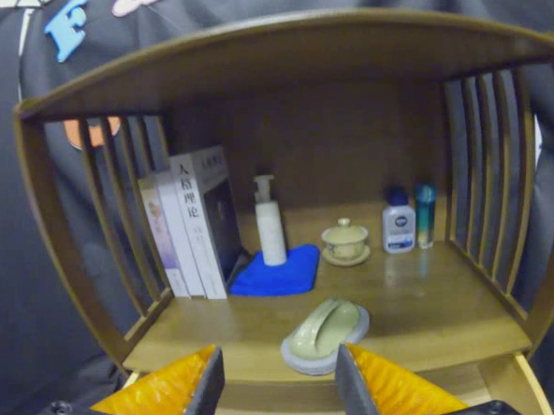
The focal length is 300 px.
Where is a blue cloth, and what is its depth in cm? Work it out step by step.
Position in the image: (288, 279)
Endpoints: (235, 280), (316, 266)
Size in the image = sqrt((316 - 235)^2 + (280 - 266)^2) = 82 px
Actual size ≈ 14.6 cm
Distance from the camera = focal length * actual size / size in the image = 300 * 14.6 / 82 = 53.4 cm
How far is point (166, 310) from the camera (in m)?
0.466
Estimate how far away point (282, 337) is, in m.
0.378
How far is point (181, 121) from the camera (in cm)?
53.5
